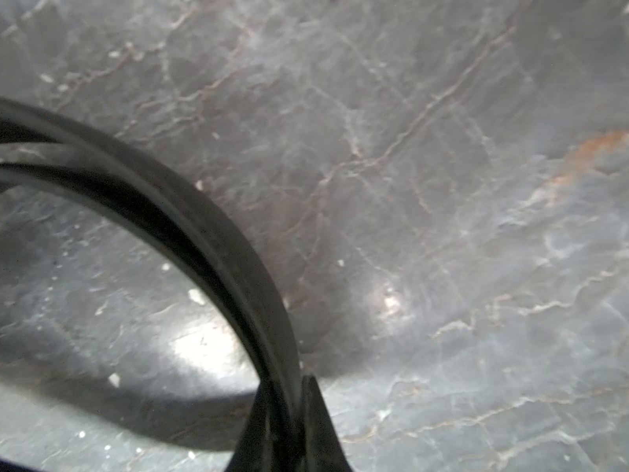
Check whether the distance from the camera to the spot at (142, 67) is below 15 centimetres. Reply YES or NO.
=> YES
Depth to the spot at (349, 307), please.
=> 9.8 centimetres
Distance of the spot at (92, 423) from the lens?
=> 10.5 centimetres
